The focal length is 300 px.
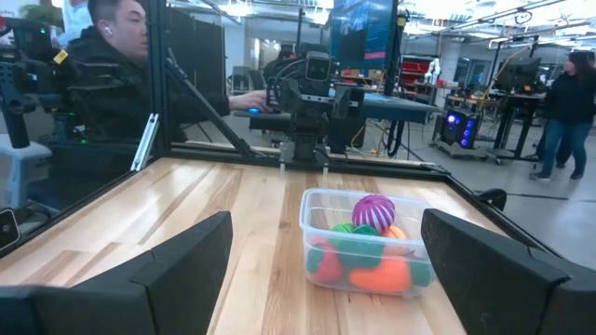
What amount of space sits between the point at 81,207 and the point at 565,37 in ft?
18.670

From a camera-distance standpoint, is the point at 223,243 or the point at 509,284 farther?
the point at 223,243

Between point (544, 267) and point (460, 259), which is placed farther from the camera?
point (460, 259)

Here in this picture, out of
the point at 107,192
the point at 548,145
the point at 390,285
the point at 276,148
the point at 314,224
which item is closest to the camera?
the point at 390,285

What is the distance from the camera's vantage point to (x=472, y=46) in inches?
176.92

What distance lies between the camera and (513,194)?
3.210 meters

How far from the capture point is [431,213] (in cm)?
10.1

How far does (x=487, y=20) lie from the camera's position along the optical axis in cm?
439.2

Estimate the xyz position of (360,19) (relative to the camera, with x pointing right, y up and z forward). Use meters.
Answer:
(0.232, 0.567, 1.131)

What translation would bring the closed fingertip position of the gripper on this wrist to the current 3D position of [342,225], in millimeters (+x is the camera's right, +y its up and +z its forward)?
(46, -54, 290)

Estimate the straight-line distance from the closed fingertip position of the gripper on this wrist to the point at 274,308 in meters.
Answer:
0.253

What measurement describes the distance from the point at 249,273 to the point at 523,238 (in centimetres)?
45.5

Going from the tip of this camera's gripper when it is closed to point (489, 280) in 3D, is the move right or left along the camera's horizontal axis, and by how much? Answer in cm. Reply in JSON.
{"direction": "right", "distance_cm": 3.6}

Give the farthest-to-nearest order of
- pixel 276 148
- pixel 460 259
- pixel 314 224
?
pixel 276 148
pixel 314 224
pixel 460 259

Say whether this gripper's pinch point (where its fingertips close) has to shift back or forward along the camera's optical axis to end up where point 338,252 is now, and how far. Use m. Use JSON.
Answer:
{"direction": "forward", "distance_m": 0.222}

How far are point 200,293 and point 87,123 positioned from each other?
877 millimetres

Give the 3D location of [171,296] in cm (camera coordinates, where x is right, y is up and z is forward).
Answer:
(-2.8, -2.8, 6.7)

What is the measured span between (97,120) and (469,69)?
5.019 metres

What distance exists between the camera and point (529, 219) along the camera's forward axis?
2682 millimetres

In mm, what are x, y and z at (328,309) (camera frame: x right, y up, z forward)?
(32, -152, 330)

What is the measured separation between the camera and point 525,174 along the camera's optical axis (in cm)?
388.3

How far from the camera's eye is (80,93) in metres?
0.734

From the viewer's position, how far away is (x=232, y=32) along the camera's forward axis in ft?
14.090

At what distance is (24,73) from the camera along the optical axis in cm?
63.6

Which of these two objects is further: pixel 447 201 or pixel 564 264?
pixel 447 201

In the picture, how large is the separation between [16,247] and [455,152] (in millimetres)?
4717

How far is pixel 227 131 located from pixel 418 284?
55.3 cm
